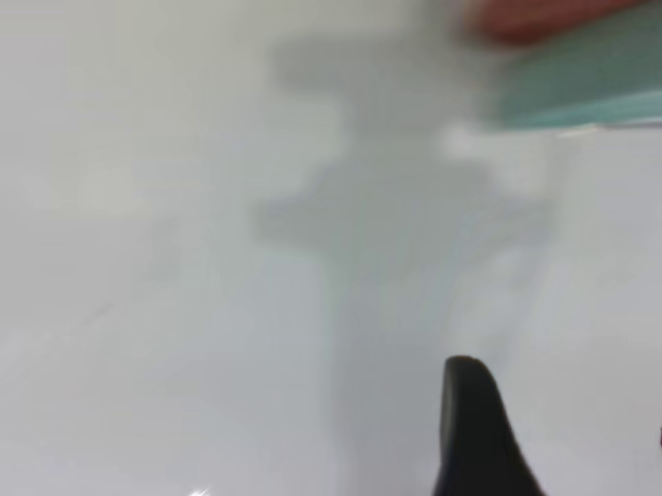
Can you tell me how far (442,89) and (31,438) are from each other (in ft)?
0.930

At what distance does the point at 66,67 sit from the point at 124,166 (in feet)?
0.172

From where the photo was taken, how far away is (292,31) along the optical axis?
295 millimetres

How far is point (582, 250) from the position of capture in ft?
0.997

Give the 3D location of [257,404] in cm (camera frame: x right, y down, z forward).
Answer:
(-4.2, 7.8, 33.1)

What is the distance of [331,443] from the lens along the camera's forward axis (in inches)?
13.02

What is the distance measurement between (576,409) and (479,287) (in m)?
0.077

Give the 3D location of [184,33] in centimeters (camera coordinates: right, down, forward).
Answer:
(-7.2, -10.4, 29.8)

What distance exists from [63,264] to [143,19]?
0.420ft

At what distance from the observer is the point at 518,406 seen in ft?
1.039

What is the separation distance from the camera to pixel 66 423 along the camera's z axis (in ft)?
1.129

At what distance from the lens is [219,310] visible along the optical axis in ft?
1.063

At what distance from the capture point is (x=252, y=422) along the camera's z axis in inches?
13.13

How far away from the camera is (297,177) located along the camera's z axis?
30.8 cm

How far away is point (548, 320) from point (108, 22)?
253 mm

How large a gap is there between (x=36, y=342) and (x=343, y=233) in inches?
6.81

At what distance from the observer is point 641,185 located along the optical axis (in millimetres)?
297

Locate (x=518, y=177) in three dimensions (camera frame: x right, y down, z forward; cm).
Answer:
(8.5, -3.7, 30.1)
